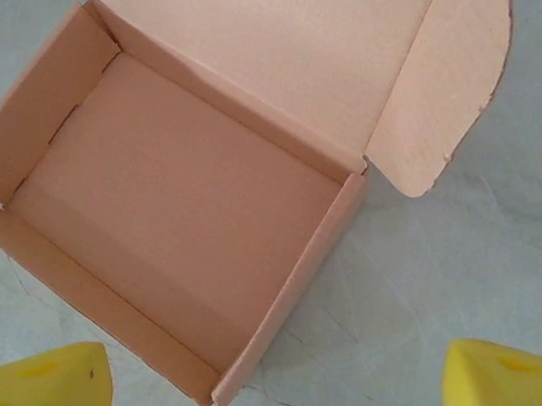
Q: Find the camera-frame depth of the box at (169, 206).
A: About 0.243 metres.
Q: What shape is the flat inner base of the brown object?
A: It is rectangular.
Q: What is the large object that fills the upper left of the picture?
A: An open cardboard box
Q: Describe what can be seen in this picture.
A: An open, empty cardboard box lies on a grey-green surface with faint streaks, with its lid folded back toward the top of the picture. Two yellow gripper tips show at the bottom left and bottom right corners.
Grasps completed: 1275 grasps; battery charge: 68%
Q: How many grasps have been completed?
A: 1275 grasps have been completed.
